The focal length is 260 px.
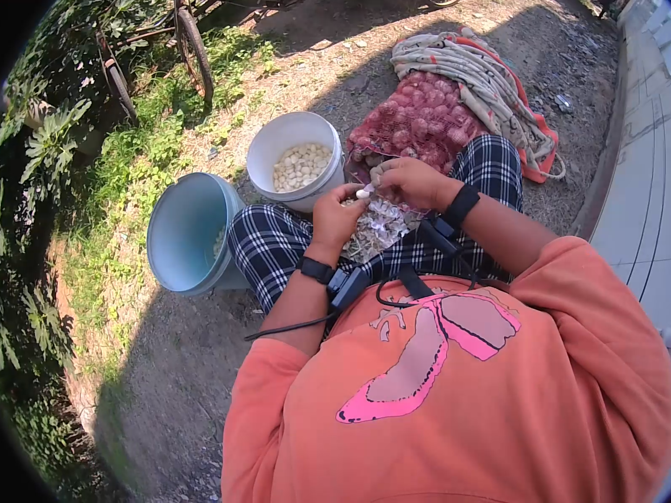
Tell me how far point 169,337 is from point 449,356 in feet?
3.633

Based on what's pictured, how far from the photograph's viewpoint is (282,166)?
81.0 cm

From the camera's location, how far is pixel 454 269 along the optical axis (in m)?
0.389

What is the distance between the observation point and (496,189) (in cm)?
36.1

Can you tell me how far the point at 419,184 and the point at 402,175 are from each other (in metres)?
0.026

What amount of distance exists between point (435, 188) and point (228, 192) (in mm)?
464

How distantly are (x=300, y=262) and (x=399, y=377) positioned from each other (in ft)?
0.694

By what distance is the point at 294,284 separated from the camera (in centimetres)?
34.8

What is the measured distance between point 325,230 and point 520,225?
0.891 feet

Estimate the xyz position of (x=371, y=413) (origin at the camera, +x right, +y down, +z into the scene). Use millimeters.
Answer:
(25, 127, 173)

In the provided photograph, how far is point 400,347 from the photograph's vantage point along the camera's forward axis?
0.747 ft

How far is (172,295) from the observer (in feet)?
3.059

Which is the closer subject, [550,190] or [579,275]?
[579,275]

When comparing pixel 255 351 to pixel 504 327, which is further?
pixel 255 351

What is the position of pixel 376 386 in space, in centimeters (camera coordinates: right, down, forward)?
(3.3, 11.6, 19.8)

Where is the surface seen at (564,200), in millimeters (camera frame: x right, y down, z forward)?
(843, -189, 664)

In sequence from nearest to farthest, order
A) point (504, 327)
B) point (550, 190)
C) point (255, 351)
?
point (504, 327), point (255, 351), point (550, 190)

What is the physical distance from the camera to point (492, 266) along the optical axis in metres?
0.354

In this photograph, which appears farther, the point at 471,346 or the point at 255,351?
the point at 255,351

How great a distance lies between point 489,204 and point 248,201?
0.839 m

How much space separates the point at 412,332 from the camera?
0.230 meters

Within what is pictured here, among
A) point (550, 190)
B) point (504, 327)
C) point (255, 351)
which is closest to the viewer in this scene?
point (504, 327)

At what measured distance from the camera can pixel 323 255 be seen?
14.30 inches
